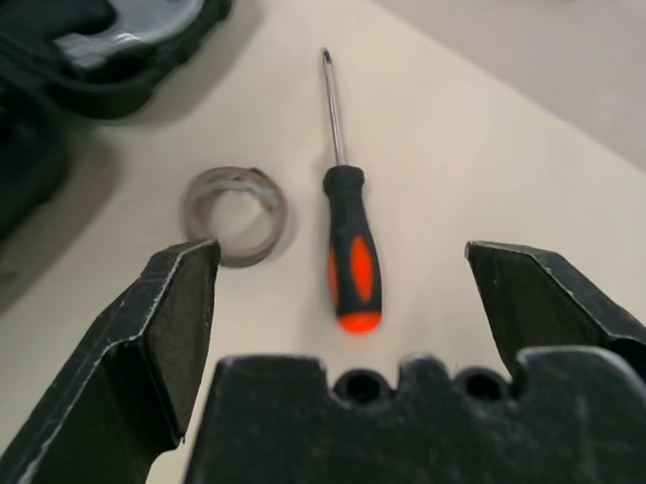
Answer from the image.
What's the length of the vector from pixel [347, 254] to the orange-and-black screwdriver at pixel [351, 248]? roughly 0.004 m
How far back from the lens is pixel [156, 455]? It's about 0.066 m away.
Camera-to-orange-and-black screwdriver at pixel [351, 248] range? I'd estimate 0.213 m.
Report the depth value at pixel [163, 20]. It's about 0.226 m away.
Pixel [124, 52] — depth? 0.214 m.
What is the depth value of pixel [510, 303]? I'd estimate 0.084 m.
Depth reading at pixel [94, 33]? It's roughly 0.212 m from the lens.
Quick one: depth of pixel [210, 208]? It's 0.210 m away.
